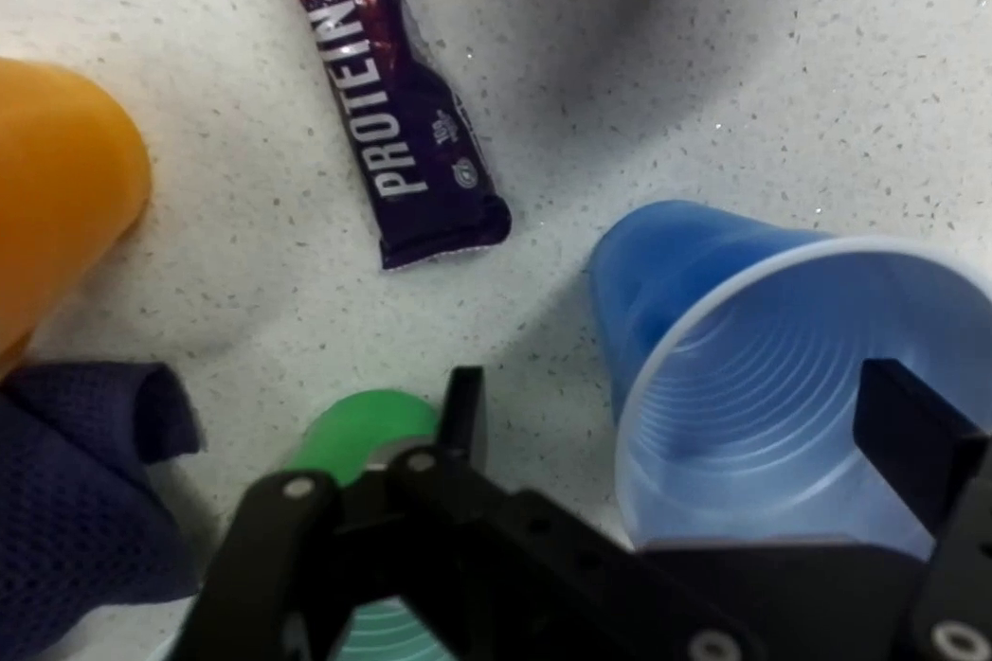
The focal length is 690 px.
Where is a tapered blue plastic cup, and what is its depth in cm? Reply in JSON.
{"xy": [748, 309], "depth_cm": 23.9}
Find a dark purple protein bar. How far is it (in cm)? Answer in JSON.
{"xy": [441, 209], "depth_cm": 21.6}
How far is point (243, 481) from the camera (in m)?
0.268
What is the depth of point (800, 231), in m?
0.153
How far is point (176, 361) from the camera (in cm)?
24.6
